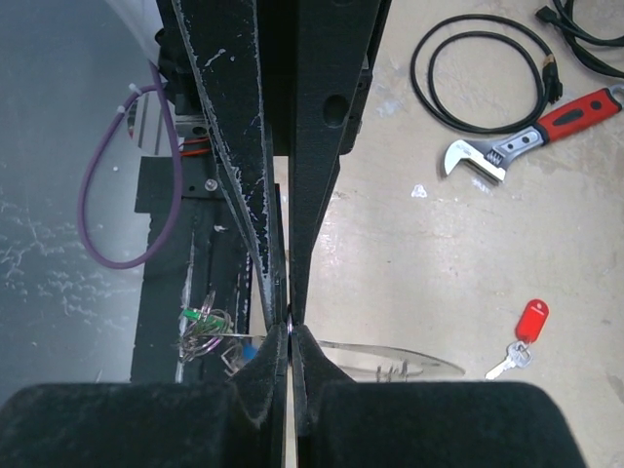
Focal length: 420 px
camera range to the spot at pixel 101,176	18.2 inches
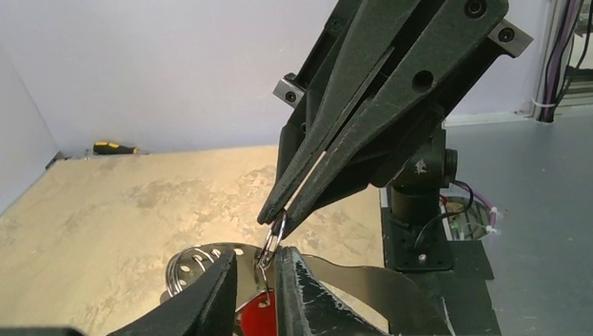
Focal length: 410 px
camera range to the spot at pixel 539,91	29.0 inches
